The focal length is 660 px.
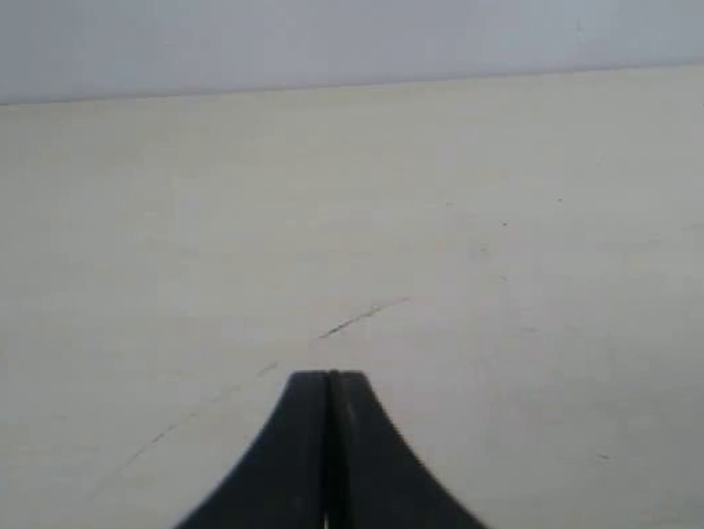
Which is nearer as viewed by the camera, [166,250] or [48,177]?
[166,250]

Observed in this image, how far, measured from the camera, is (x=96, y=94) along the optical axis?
66.5 centimetres

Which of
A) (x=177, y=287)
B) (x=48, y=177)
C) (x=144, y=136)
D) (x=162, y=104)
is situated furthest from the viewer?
(x=162, y=104)

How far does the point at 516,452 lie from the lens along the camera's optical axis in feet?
1.04

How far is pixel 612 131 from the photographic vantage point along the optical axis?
56.7 centimetres

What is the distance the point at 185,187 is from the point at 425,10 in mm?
293

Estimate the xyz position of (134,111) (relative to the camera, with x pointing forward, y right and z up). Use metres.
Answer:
(0.643, -0.216, 0.152)

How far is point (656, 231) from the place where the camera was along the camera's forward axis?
0.45 m

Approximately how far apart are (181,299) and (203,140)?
0.726 feet

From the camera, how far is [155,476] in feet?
1.03

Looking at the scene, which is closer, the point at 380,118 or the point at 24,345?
the point at 24,345

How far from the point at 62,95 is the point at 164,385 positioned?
0.44 m

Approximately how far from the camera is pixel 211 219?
48.4 cm

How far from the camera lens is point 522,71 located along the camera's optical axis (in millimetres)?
674

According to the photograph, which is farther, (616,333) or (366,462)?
(616,333)

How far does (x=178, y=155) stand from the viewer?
0.57m

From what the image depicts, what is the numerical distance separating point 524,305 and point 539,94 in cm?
30.9

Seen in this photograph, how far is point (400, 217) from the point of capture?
47.7 cm

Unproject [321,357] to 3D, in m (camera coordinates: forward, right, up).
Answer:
(0.369, -0.017, -0.052)

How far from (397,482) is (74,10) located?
649mm

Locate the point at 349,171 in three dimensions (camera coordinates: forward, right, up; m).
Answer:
(0.532, -0.002, 0.076)

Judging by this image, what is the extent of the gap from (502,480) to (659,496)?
0.215ft

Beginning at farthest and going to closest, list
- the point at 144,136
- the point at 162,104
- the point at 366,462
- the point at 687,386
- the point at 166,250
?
1. the point at 162,104
2. the point at 144,136
3. the point at 166,250
4. the point at 687,386
5. the point at 366,462
